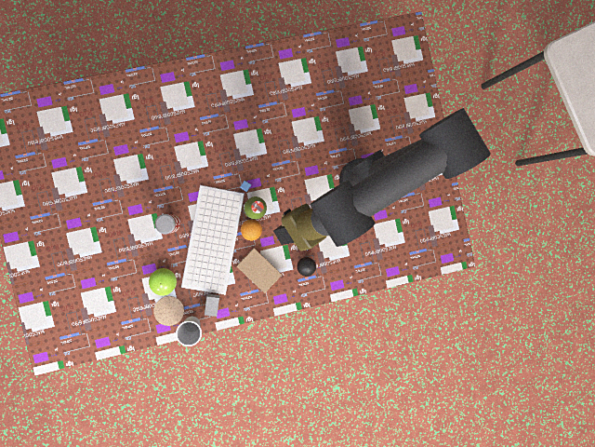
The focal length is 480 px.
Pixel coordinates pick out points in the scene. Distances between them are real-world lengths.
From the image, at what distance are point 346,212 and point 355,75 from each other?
0.670m

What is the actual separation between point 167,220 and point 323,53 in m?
0.676

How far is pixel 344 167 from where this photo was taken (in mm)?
1416

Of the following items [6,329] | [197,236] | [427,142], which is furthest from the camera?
[6,329]

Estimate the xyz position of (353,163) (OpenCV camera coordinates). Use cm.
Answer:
(16.4, -17.6, 140.7)

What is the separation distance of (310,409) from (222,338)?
496 mm

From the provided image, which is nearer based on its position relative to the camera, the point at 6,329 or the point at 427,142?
the point at 427,142

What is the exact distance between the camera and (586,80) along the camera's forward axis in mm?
1740

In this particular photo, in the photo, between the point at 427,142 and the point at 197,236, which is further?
the point at 197,236

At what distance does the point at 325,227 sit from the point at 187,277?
572mm

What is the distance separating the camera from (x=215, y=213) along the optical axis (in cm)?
137.1

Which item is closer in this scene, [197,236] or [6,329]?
[197,236]

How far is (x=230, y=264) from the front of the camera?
1.383 meters

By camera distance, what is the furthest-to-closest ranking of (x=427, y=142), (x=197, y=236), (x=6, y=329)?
1. (x=6, y=329)
2. (x=197, y=236)
3. (x=427, y=142)

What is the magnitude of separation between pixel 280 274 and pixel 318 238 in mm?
317

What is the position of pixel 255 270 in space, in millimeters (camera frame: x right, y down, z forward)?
(-123, 136, 1375)

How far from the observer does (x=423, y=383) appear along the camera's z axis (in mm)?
2160

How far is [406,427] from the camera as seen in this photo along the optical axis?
2153mm

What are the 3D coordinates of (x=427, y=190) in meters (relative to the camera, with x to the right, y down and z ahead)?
(0.395, -0.101, 1.475)

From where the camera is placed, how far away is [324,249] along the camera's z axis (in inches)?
56.48

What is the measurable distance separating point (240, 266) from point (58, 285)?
20.54 inches

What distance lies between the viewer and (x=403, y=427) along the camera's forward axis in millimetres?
2151

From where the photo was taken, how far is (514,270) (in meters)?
2.210
